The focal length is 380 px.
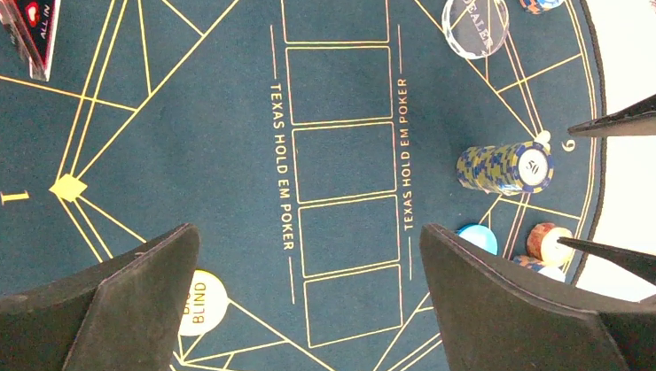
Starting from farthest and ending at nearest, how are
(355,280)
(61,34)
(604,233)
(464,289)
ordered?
(604,233) → (355,280) → (61,34) → (464,289)

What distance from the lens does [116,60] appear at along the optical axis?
0.842ft

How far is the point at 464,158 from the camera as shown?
0.344 m

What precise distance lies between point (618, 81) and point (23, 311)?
51.5 cm

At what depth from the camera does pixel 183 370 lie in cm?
29.5

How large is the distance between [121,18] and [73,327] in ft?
0.825

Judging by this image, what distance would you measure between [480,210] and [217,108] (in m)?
0.255

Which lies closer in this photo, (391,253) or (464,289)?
(464,289)

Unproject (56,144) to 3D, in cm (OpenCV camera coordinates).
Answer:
(-18.5, -2.8, 25.1)

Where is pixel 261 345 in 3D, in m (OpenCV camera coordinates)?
(-0.054, 0.132, 0.312)

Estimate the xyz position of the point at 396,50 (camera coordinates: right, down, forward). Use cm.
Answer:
(5.8, -11.4, 32.1)

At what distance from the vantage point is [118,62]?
0.257 metres

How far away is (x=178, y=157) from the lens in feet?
0.906

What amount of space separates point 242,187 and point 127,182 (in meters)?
0.082

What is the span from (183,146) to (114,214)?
0.068 metres

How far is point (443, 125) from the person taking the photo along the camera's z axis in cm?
34.2

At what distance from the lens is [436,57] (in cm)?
33.3

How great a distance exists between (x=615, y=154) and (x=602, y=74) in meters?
0.089

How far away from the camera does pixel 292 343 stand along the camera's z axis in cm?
32.0

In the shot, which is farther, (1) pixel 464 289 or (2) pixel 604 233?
(2) pixel 604 233

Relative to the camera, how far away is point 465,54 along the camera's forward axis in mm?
337

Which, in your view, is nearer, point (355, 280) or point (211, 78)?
point (211, 78)

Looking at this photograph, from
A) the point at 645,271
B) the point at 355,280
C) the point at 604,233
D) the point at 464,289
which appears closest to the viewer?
the point at 464,289
